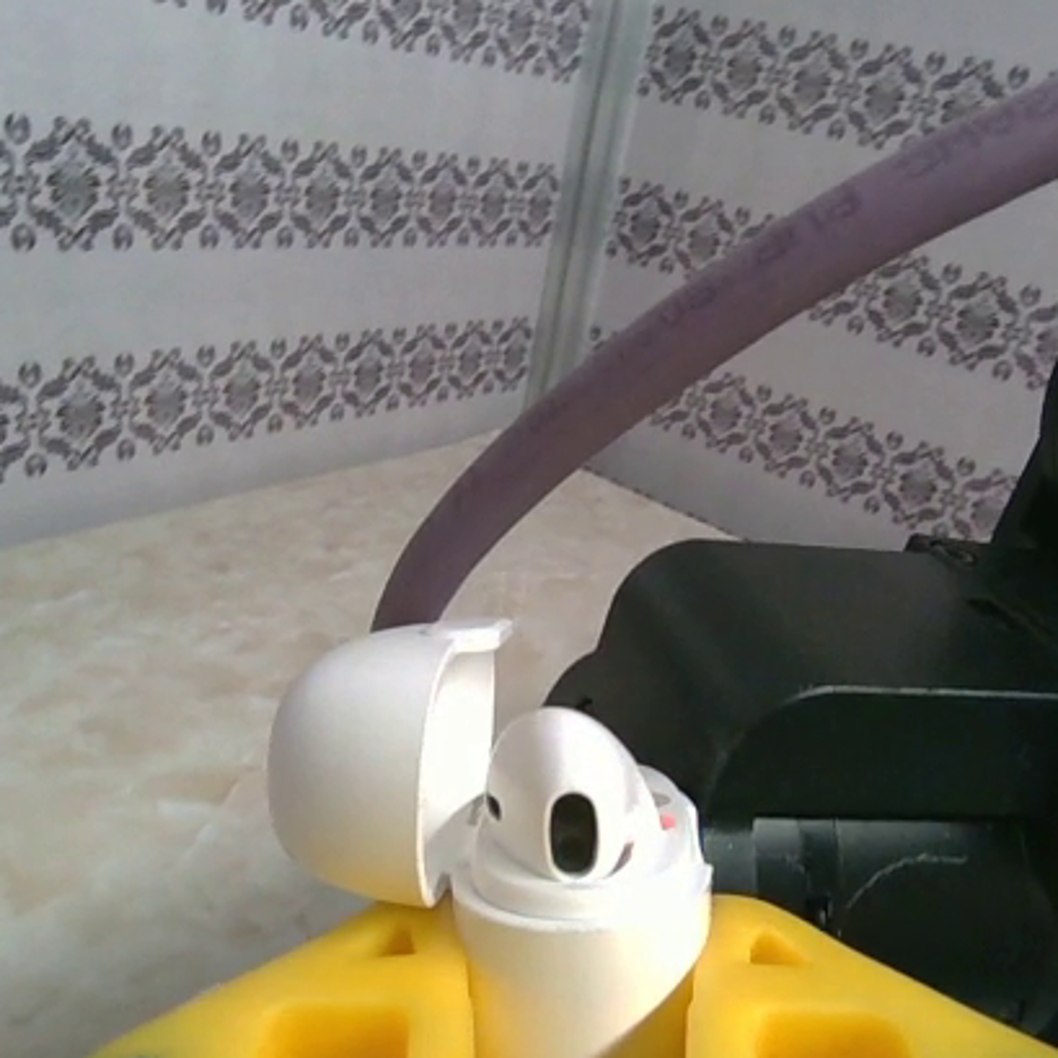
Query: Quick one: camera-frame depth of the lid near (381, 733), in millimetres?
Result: 77
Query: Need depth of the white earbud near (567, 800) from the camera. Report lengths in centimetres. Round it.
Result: 8
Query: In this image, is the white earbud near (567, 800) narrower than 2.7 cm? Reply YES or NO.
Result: YES.
